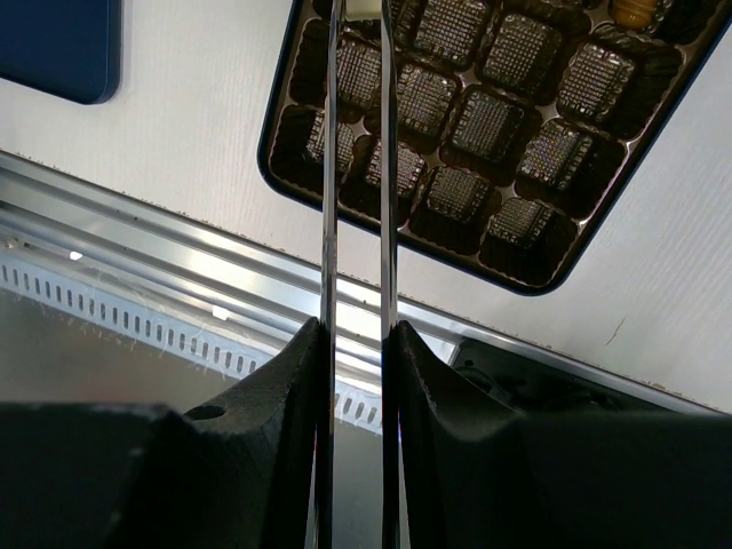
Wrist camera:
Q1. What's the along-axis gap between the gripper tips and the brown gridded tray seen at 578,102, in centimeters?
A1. 15.1

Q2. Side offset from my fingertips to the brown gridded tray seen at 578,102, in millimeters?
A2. 119 right

